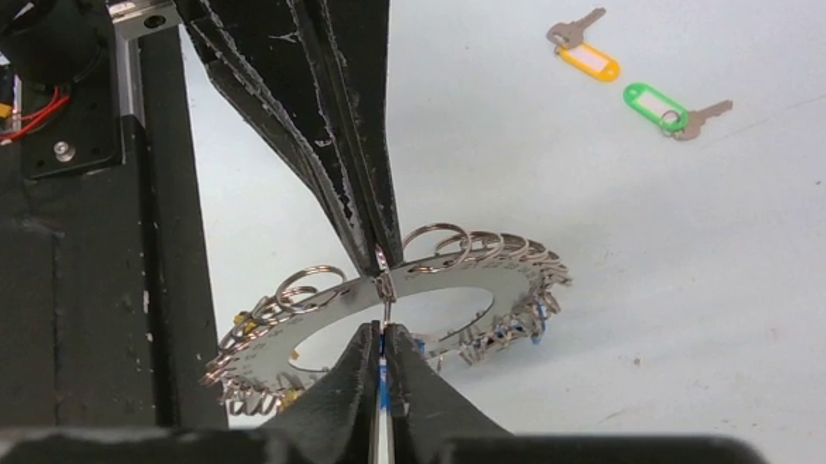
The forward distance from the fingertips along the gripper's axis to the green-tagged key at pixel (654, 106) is 25.9 cm.
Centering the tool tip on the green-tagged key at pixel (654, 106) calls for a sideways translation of 19.3 cm to the right.
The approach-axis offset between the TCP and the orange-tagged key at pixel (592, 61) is 29.9 cm.
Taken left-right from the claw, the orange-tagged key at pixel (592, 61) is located 15.5 cm to the right.
